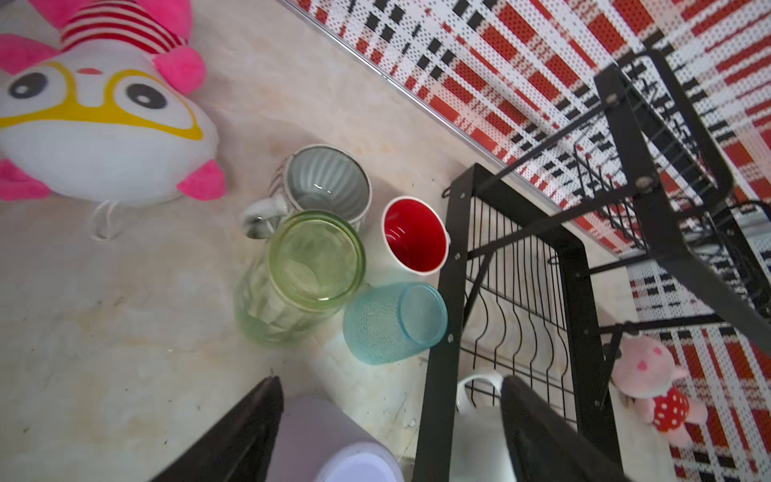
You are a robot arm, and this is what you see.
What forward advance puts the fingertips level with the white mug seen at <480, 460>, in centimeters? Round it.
6 centimeters
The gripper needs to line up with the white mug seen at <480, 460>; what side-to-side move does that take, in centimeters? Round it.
Right 7 centimeters
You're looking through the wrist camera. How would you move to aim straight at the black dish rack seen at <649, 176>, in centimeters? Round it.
Right 18 centimeters / up 4 centimeters
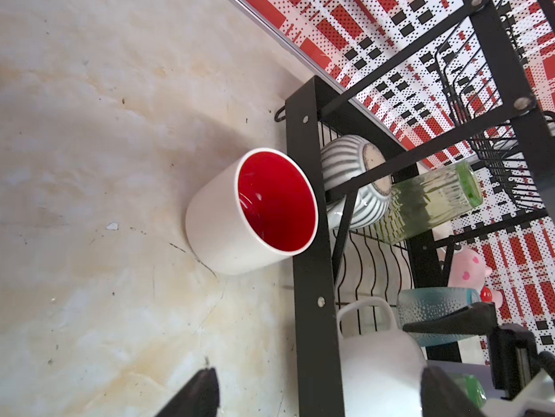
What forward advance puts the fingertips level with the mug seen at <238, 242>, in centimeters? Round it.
12 centimeters
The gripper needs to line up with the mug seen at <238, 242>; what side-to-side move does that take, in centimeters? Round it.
Left 6 centimeters
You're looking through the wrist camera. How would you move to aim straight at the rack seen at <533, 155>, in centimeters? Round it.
Right 14 centimeters / up 3 centimeters
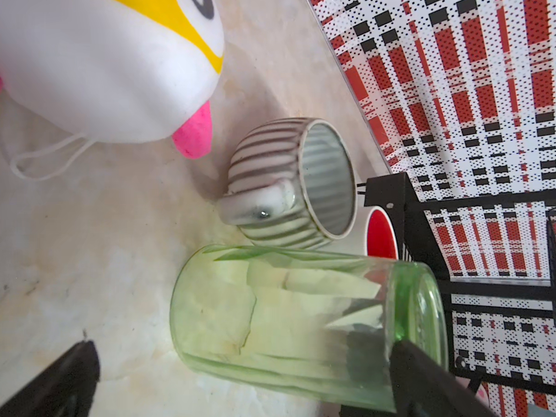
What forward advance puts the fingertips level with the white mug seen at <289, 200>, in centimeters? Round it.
11 centimeters
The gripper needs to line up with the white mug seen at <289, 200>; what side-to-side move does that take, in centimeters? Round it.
Right 3 centimeters
